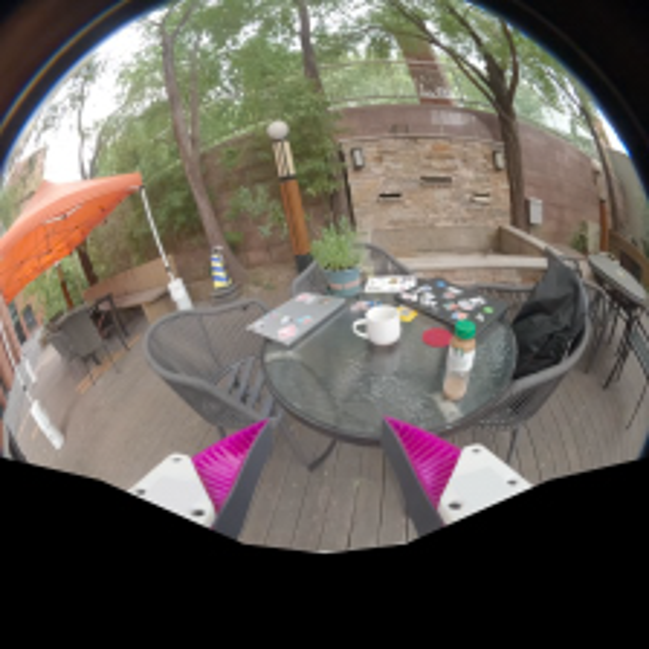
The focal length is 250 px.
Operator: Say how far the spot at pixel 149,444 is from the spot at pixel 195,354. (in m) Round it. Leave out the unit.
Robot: 0.86
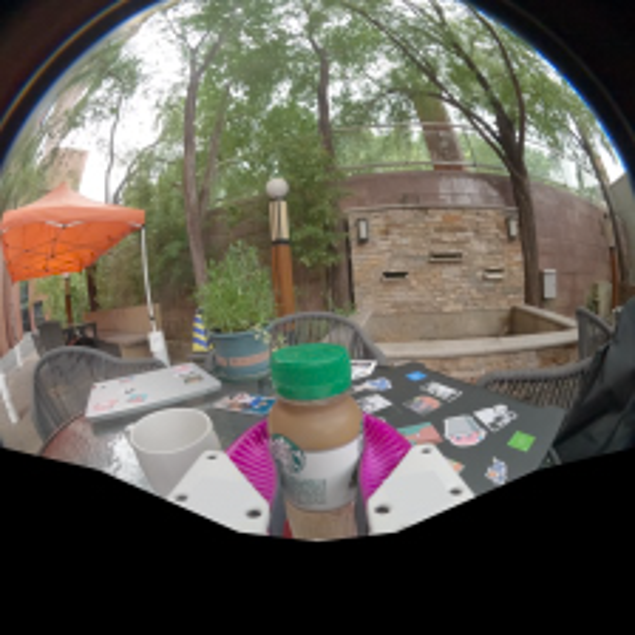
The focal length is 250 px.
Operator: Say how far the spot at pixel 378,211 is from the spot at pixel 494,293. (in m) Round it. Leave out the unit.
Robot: 1.98
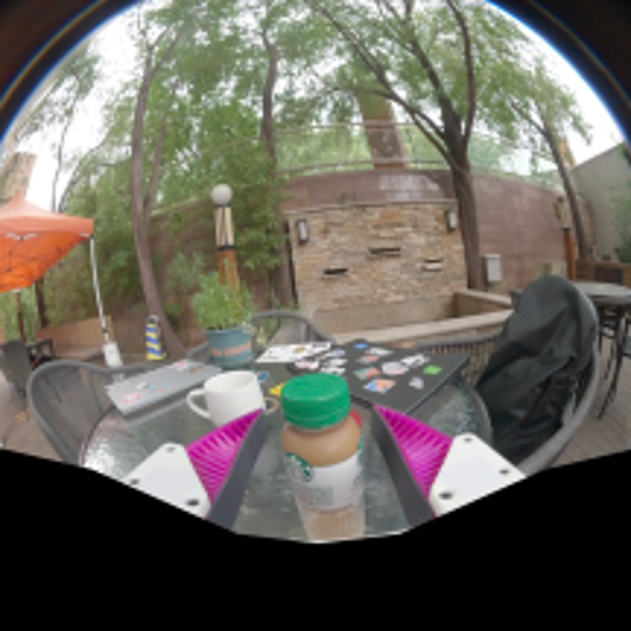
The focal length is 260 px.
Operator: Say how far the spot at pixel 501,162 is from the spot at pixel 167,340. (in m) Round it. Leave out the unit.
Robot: 6.16
